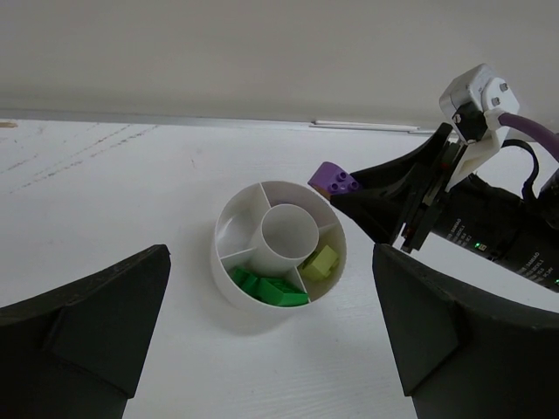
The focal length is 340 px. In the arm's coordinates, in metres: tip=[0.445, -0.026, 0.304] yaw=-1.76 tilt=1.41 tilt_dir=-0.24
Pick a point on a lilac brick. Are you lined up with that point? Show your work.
Lilac brick: at (330, 179)
Going straight down, the gripper lands at: (207, 346)
Error right in the picture ≈ 0.100 m
Error up in the picture ≈ 0.148 m
Picture right, in the arm's axes = (cos(yaw), sin(yaw)) = (cos(-1.76), sin(-1.76)) = (-0.188, -0.982)
Picture up, in the arm's axes = (-sin(yaw), cos(yaw)) = (0.982, -0.188)
Move = error right × picture right + error up × picture up = 0.100 × (-0.188, -0.982) + 0.148 × (0.982, -0.188) = (0.127, -0.126) m
Target = tip + move = (0.445, -0.026) + (0.127, -0.126) = (0.572, -0.152) m
Length of the move = √(0.127² + (-0.126)²) = 0.179 m
Lined up (within 0.02 m)? 0.179 ≥ 0.02, so no
